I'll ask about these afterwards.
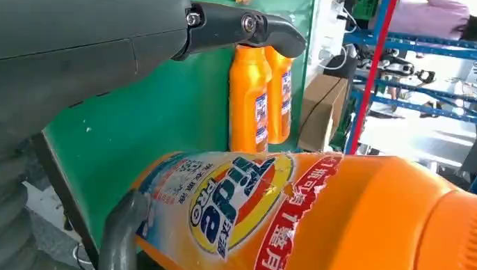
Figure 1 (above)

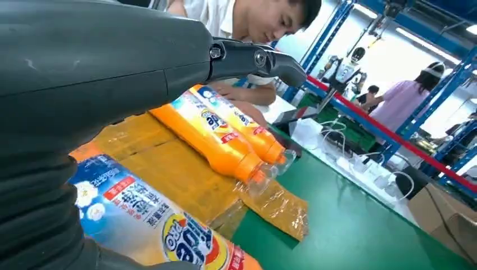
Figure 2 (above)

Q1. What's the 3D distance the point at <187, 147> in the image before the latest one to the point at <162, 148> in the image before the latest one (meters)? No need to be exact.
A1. ~0.06 m

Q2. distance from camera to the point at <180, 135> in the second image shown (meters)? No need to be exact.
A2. It's about 0.40 m away.

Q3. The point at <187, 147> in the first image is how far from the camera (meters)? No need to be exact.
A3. 0.48 m or so.

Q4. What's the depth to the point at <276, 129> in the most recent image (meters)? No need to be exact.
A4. The point at <276, 129> in the most recent image sits about 0.81 m away.

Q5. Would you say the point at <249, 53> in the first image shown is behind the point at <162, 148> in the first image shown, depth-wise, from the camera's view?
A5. Yes

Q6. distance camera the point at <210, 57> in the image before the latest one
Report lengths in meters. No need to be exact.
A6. Somewhere near 0.47 m.

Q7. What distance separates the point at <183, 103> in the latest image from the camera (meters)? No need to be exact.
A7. That's 0.40 m.

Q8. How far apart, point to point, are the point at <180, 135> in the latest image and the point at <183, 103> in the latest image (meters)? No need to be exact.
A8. Just about 0.05 m.

